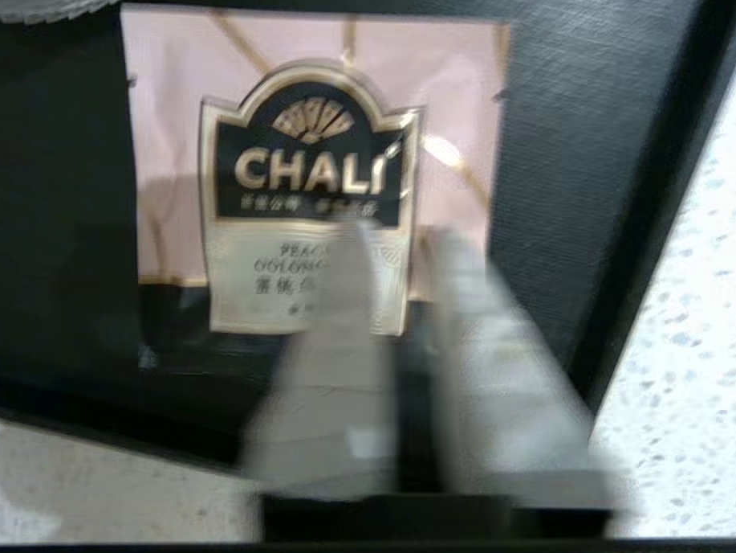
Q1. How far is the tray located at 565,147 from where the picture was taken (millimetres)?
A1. 126 mm

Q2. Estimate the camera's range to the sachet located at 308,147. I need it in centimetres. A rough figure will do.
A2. 12 cm

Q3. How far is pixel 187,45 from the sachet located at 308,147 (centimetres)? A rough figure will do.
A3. 4 cm

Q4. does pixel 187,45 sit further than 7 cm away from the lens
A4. yes

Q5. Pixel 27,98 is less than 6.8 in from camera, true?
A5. yes

